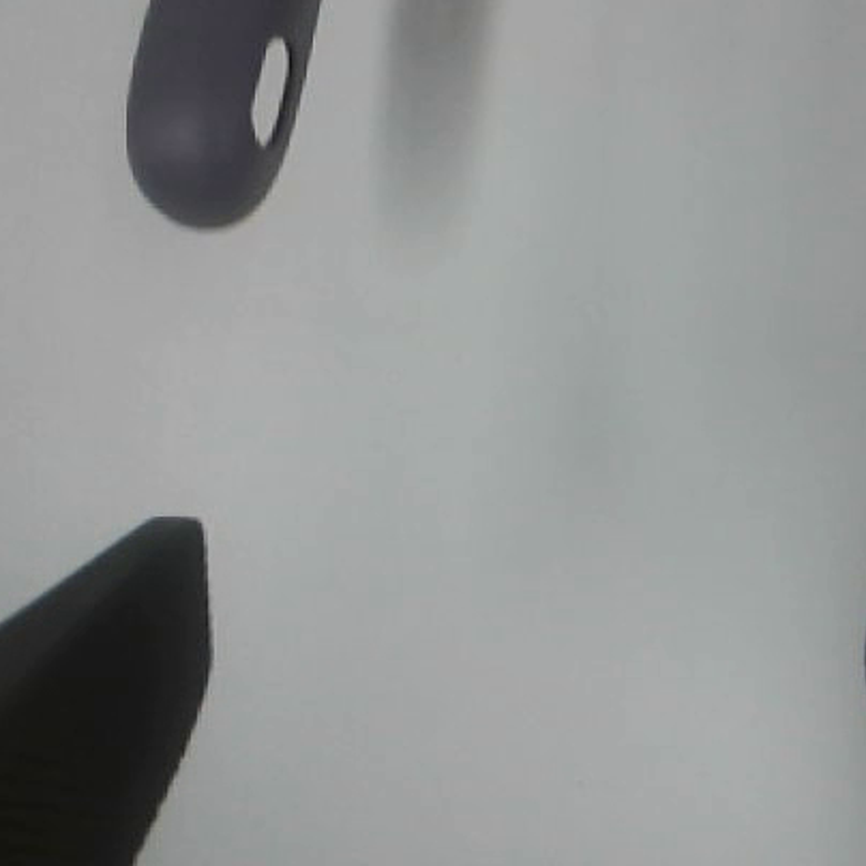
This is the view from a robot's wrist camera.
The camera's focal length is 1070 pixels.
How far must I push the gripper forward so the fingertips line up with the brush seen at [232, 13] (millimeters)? 120
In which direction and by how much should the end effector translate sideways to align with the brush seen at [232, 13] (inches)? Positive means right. -2.3
